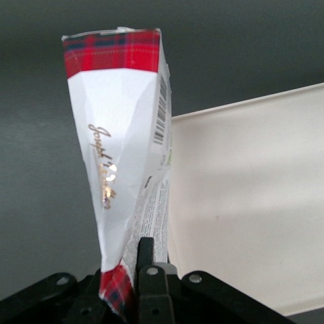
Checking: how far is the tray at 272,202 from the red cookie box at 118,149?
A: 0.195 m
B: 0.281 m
B
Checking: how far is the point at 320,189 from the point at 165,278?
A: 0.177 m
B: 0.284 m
B
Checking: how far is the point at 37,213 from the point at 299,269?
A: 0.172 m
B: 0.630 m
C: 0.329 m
C
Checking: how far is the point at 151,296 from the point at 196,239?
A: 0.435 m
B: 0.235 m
B
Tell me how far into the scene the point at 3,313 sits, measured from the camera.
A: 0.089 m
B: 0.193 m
A
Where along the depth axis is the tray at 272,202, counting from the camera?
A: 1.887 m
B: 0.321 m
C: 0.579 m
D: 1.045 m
B
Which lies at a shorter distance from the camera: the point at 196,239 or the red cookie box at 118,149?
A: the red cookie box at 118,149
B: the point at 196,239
A
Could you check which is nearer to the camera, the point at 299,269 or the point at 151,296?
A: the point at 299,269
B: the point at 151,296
B
